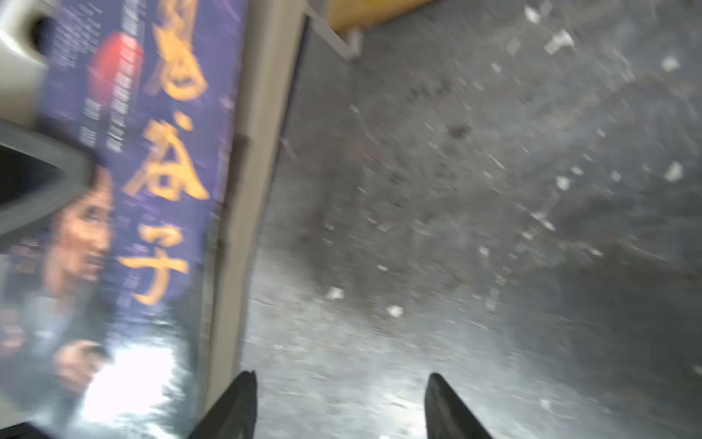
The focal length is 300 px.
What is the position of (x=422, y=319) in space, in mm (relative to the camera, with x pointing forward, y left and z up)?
(184, -43, -57)

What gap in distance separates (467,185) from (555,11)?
0.10 meters

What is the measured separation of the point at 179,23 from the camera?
124 mm

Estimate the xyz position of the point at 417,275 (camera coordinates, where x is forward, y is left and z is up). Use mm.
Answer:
(189, -41, -33)

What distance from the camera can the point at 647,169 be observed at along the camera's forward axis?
0.13 m

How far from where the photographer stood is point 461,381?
165mm

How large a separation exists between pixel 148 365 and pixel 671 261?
0.22 meters

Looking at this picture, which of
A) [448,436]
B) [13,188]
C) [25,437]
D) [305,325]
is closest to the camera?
[448,436]

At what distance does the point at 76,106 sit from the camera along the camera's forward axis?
5.88 inches

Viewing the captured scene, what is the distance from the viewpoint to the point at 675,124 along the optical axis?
12.9 centimetres

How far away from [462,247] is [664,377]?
8.9 centimetres

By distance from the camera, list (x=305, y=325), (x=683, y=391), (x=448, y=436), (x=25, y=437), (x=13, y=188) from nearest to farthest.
(x=448, y=436) → (x=683, y=391) → (x=13, y=188) → (x=305, y=325) → (x=25, y=437)

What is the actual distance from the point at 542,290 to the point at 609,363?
0.03 metres

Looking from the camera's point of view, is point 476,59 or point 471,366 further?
point 476,59

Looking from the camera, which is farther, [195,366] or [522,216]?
[522,216]

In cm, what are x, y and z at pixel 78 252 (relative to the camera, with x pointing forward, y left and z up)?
(14.2, 13.5, -1.5)

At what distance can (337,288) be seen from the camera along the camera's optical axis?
0.23 m

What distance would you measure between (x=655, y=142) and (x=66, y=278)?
0.28m

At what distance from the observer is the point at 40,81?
168mm

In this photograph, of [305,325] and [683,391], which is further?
[305,325]

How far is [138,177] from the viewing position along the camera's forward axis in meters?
0.13

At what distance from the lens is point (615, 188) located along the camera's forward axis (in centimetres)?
13.8

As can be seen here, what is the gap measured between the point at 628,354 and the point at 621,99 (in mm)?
105
